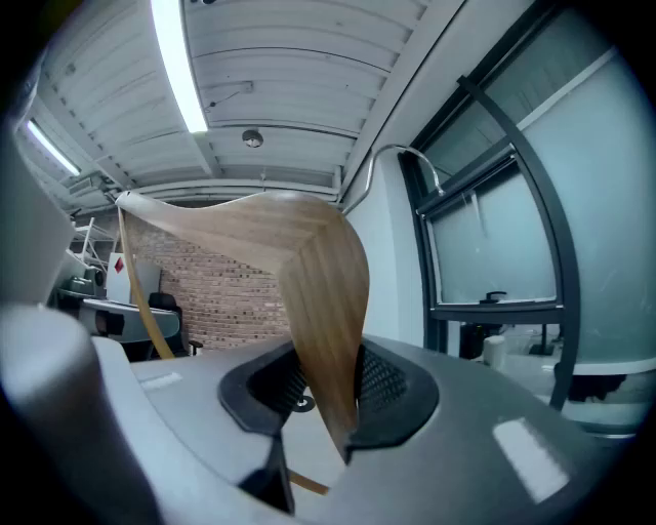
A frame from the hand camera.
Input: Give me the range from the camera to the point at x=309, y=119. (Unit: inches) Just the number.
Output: 47.5
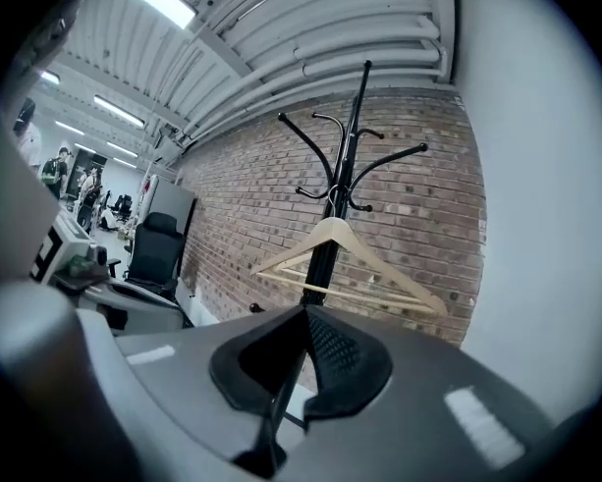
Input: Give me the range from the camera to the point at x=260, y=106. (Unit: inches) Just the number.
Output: 46.0
